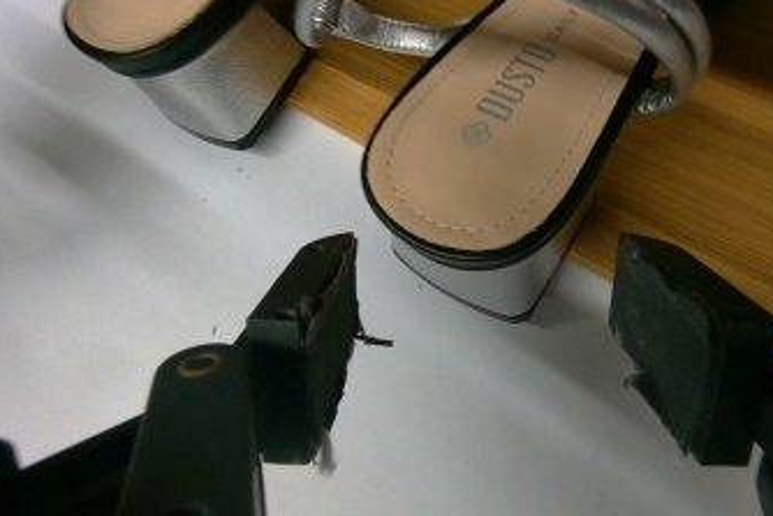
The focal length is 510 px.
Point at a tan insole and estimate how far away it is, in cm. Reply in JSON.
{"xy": [484, 139], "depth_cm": 12.0}
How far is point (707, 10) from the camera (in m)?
0.174
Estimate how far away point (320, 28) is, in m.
0.158
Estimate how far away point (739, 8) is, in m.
0.179
